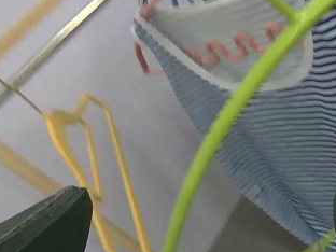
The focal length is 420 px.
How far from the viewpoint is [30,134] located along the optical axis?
26.80 inches

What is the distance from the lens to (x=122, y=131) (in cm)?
76.0

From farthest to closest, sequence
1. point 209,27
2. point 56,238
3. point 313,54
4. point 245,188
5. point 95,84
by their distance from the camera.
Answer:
1. point 95,84
2. point 245,188
3. point 209,27
4. point 313,54
5. point 56,238

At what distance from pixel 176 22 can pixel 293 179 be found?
0.274 m

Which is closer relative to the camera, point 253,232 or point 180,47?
point 180,47

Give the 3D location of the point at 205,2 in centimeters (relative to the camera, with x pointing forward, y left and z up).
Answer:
(47.5, -4.2, 13.7)

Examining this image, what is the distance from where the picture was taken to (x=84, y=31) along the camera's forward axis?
2.337 ft

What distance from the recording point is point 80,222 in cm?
14.1

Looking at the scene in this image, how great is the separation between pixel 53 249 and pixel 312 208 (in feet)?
1.839

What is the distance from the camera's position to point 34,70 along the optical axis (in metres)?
0.434

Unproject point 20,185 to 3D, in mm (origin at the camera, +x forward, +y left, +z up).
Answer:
(675, 223, -92)

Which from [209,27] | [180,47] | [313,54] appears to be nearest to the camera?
[313,54]

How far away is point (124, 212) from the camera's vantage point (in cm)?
77.0

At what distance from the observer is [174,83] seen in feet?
1.848

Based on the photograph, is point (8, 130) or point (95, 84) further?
point (95, 84)

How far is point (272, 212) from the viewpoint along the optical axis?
63.9 centimetres

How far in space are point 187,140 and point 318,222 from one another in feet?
1.020

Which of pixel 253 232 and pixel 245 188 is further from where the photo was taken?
pixel 253 232

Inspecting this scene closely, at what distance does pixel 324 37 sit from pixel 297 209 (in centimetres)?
32.9

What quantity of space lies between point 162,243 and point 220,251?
0.428ft

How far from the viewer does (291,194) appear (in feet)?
2.046

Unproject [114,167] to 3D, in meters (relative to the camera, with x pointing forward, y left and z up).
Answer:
(0.755, 0.091, -0.073)

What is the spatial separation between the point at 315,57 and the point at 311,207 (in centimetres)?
27.2
